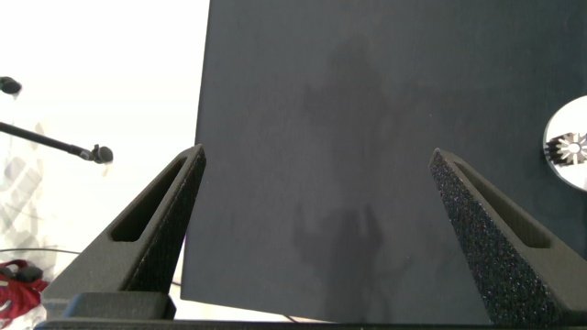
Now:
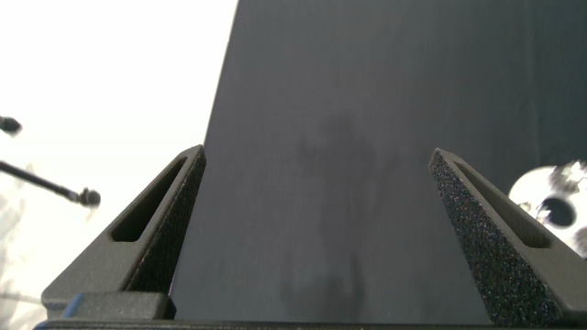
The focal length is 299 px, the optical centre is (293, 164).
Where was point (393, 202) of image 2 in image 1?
[411, 142]
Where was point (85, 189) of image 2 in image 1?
[96, 146]
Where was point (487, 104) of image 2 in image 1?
[528, 17]
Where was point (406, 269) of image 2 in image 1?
[426, 212]
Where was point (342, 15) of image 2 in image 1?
out of view
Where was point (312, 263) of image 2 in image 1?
[325, 211]
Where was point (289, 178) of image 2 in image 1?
[296, 122]
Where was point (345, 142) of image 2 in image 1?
[356, 77]
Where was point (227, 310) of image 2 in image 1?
[242, 260]
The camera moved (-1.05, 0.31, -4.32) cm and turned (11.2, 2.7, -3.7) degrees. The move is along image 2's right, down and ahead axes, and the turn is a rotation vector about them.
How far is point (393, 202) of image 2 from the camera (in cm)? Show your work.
Same point in image 1: (411, 142)
Lens distortion: small
Without the rotation = (411, 142) rotated by (-11.2, -2.7, 3.7) degrees = (395, 208)
Shift in y = 208 - 202 = 6 px, too small to triangulate
Estimated depth ≈ 50.0 cm
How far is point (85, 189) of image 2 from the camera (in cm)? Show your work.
Same point in image 1: (96, 146)
Lens distortion: small
Without the rotation = (96, 146) rotated by (-11.2, -2.7, 3.7) degrees = (74, 191)
Shift in x = 74 - 85 = -11 px
Pixels from centre = 74 - 293 = -219 px
Depth = (focal length × move right - pixels from centre × move ahead) / shift = (299 × (-1.05) - (-219) × (-4.32)) / (-11) = (-313.95 - 946.08) / (-11) = -1260.03 / (-11) = 114.5 cm
